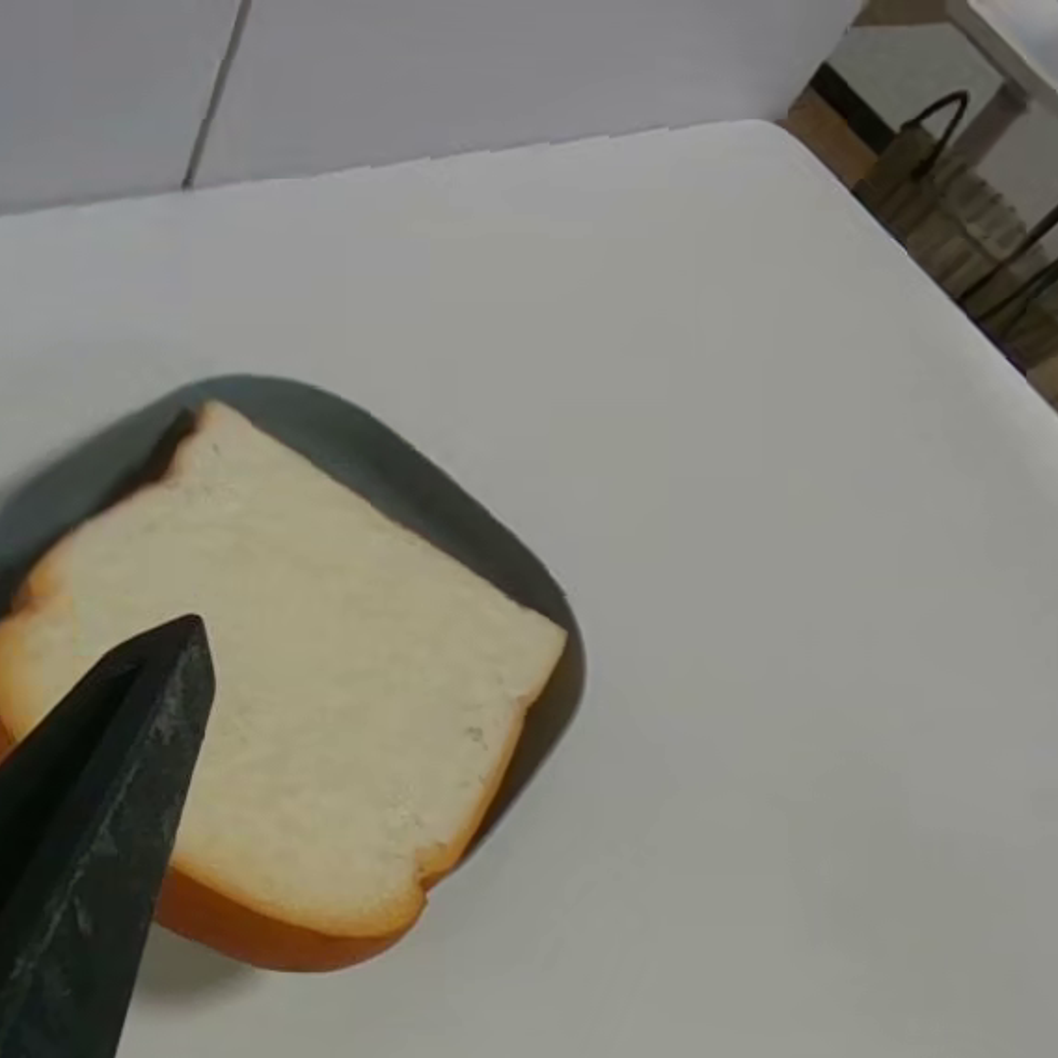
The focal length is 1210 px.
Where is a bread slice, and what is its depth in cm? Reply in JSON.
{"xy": [379, 658], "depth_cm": 27.4}
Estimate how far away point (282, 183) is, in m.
0.41
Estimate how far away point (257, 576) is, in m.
0.27
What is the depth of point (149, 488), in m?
0.27
